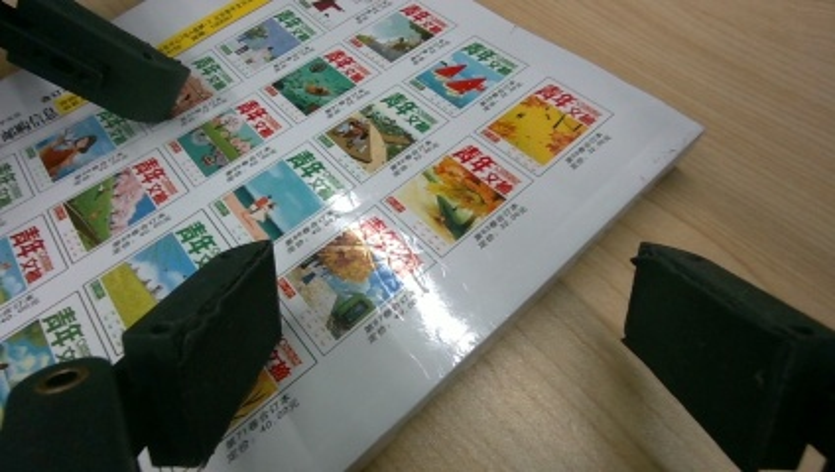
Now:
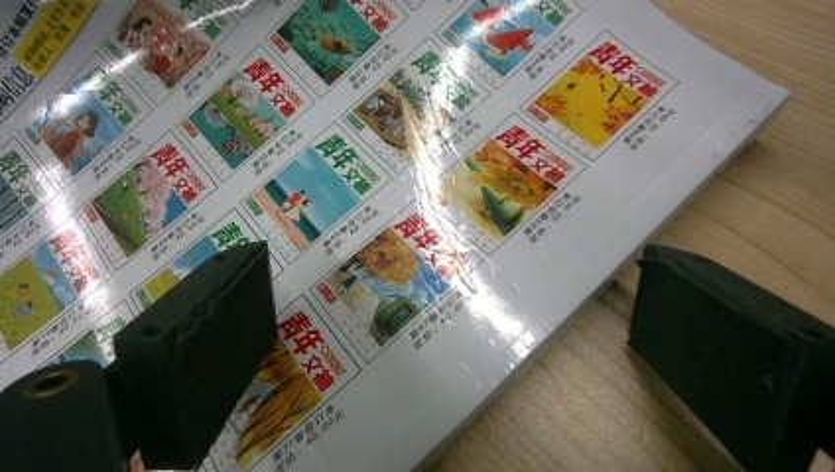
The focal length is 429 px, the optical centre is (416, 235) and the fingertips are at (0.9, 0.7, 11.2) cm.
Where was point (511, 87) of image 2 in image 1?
[467, 116]
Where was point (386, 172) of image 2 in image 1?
[350, 181]
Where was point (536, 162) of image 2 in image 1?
[488, 175]
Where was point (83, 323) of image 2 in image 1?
[29, 313]
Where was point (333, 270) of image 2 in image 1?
[294, 267]
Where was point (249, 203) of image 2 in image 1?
[217, 205]
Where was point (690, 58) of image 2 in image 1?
[624, 92]
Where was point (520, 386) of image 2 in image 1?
[465, 380]
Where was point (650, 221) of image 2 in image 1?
[585, 233]
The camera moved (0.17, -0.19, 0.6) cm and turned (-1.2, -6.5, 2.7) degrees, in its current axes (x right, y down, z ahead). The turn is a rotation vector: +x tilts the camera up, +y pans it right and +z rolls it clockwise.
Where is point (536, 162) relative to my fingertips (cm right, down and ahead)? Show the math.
Same point in image 1: (488, 175)
Lens distortion: small
Without the rotation = (488, 175) rotated by (1.2, 6.5, -2.7) degrees = (536, 160)
Parallax in y = 160 - 162 = -2 px, too small to triangulate
Estimated depth ~ 10.8 cm
Right of the camera = (x - centre x) * depth / focal length = (536 - 416) * 10.8 / 429 = 3.0 cm
Down from the camera = (y - centre y) * depth / focal length = (162 - 235) * 10.8 / 429 = -1.8 cm
Offset = (right, down, depth) - fingertips = (3.0, -1.8, 10.8) - (0.9, 0.7, 11.2) = (2.1, -2.5, -0.4) cm
Between the fingers? no
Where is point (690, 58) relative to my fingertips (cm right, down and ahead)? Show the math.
Same point in image 1: (624, 92)
Lens distortion: small
Without the rotation = (624, 92) rotated by (1.2, 6.5, -2.7) degrees = (682, 61)
Parallax in x = 682 - 690 = -8 px, too small to triangulate
Estimated depth ~ 11.5 cm
Right of the camera = (x - centre x) * depth / focal length = (690 - 416) * 11.5 / 429 = 7.3 cm
Down from the camera = (y - centre y) * depth / focal length = (58 - 235) * 11.5 / 429 = -4.7 cm
Offset = (right, down, depth) - fingertips = (7.3, -4.7, 11.5) - (0.9, 0.7, 11.2) = (6.4, -5.4, 0.3) cm
Between the fingers? no
